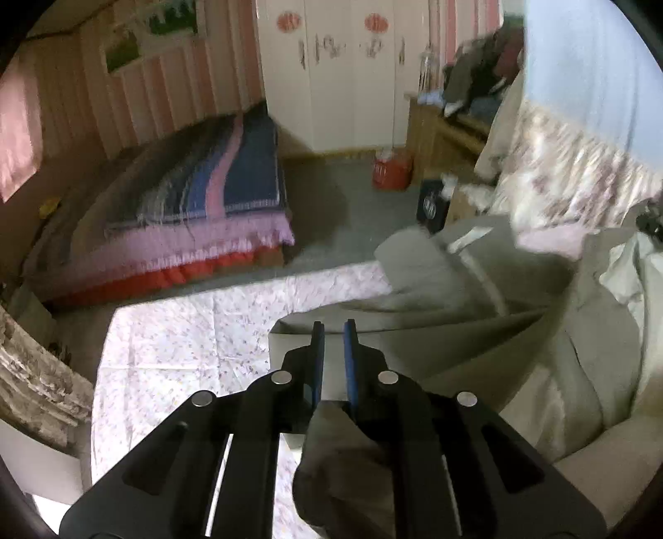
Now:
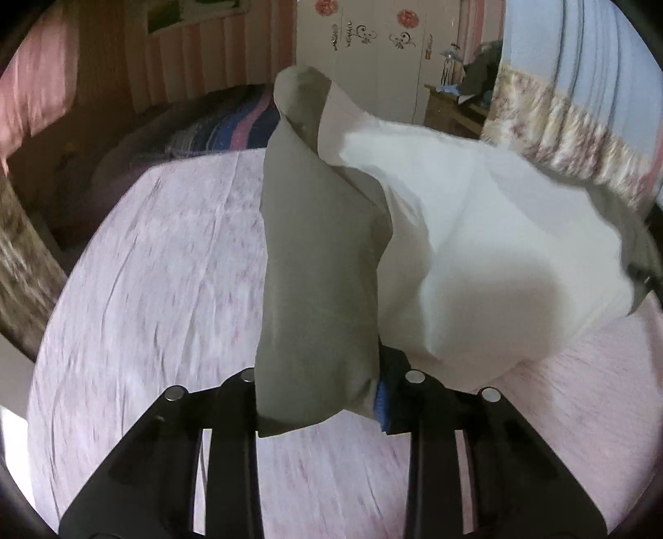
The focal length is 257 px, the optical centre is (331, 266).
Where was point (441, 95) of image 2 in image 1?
[423, 107]
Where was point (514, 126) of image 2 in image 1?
[536, 179]
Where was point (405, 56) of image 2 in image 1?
[378, 65]
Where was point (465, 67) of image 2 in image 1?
[444, 70]
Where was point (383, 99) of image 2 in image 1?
[361, 115]
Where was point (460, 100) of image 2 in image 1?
[446, 113]
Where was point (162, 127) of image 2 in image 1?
[133, 182]
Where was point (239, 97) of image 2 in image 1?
[210, 135]
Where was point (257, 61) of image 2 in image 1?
[225, 90]
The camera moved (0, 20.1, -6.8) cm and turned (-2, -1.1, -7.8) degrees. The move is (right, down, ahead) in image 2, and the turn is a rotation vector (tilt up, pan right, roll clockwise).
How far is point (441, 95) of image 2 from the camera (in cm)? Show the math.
Match in image 1: (423, 107)
Lens distortion: too large to triangulate
Estimated depth ≈ 143.1 cm
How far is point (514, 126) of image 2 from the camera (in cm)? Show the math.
Match in image 1: (536, 179)
Lens distortion: too large to triangulate
Estimated depth ≈ 41.8 cm
